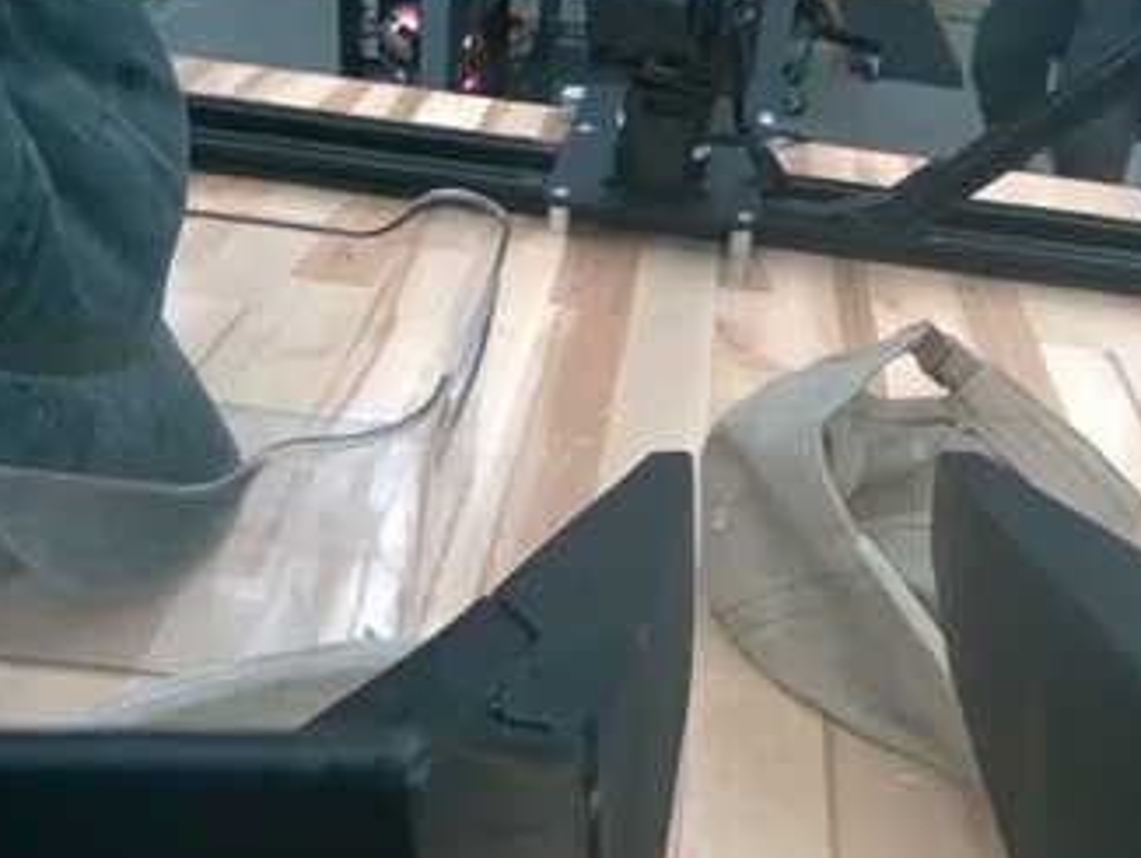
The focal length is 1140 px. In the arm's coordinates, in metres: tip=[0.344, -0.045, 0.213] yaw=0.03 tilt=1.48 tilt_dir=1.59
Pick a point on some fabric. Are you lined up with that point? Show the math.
Fabric: pixel (831, 583)
Where the gripper would land if lowered vertically: below the picture
Gap right in the picture ~ 0.042 m
Gap up in the picture ~ 0.208 m
Picture right, in the arm's axes = (cos(yaw), sin(yaw)) = (cos(0.03), sin(0.03)) = (1.000, 0.030)
Picture up, in the arm's axes = (-sin(yaw), cos(yaw)) = (-0.030, 1.000)
Move = gap right * picture right + gap up * picture up = 0.042 * (1.000, 0.030) + 0.208 * (-0.030, 1.000) = (0.036, 0.209) m
New position = tip + move = (0.344, -0.045) + (0.036, 0.209) = (0.380, 0.164) m
Distance to move = sqrt(0.036**2 + 0.209**2) = 0.212 m
Lined up (within 0.02 m)? 0.212 >= 0.02, so no
